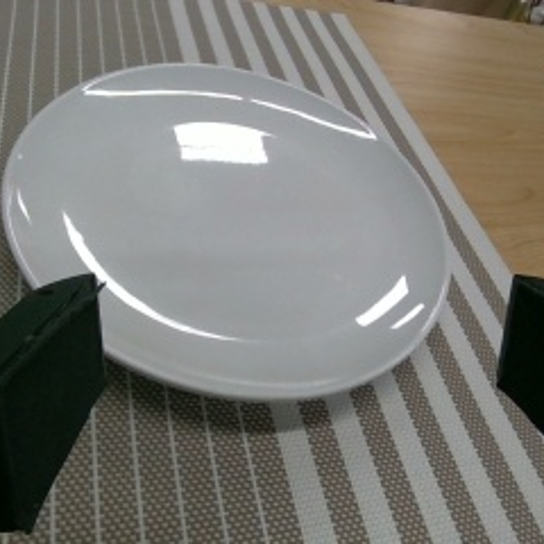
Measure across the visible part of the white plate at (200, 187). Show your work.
Actual size ~ 19.2 cm
Edge pixels: (13, 148), (434, 316)
Size in pixels = sqrt((434 - 13)**2 + (316 - 148)**2) = 453 px
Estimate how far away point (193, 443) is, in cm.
17.0
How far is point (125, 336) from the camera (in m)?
0.17
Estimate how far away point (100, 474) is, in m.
0.16
